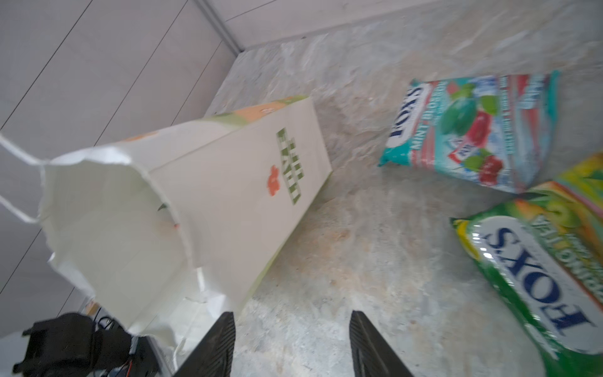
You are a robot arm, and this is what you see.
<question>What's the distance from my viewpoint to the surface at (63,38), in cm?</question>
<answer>46.6 cm</answer>
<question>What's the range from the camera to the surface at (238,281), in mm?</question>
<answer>154 mm</answer>
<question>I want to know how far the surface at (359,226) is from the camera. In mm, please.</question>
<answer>284 mm</answer>
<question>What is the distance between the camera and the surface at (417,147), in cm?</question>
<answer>24.7 cm</answer>
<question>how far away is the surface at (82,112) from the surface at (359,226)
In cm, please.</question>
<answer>68.5 cm</answer>
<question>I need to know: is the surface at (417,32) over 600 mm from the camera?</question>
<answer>no</answer>
